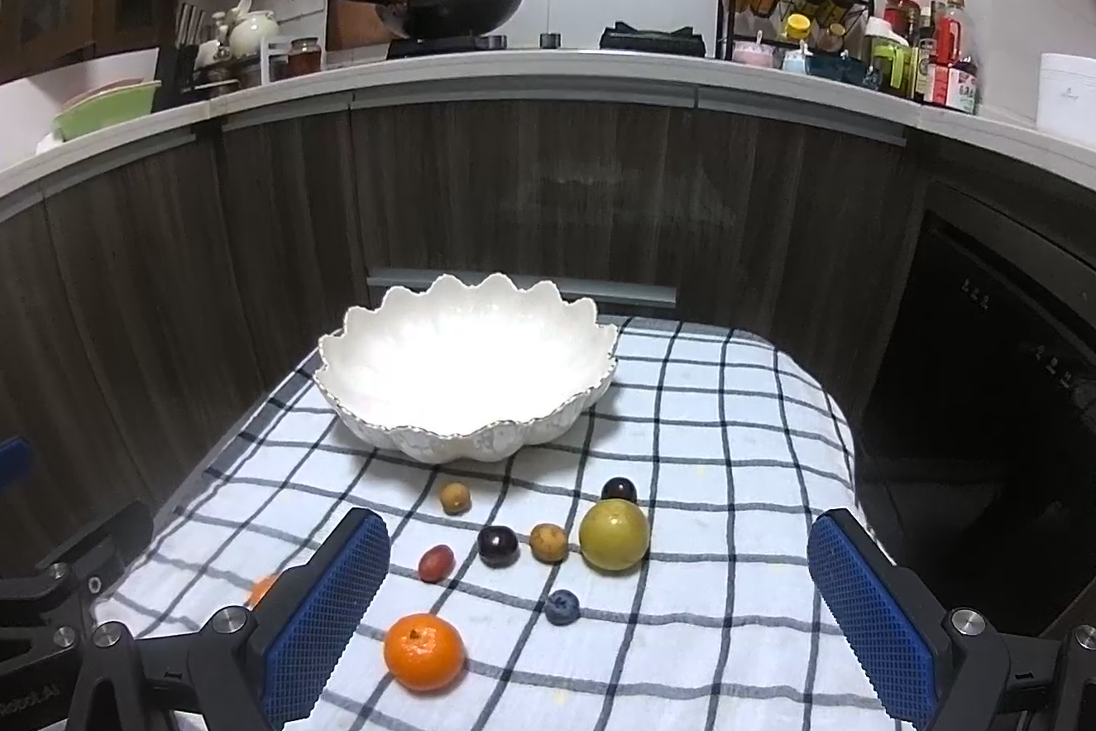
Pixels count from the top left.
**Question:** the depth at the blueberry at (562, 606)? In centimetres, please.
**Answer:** 28.7cm.

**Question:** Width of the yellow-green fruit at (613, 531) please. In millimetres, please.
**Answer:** 46mm.

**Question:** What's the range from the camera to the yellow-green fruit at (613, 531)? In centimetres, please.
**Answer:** 31.4cm.

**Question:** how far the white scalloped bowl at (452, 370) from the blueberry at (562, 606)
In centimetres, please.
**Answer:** 30.5cm.

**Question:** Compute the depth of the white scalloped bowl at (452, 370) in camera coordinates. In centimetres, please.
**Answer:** 52.4cm.

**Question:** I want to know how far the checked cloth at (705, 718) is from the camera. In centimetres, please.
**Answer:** 22.8cm.

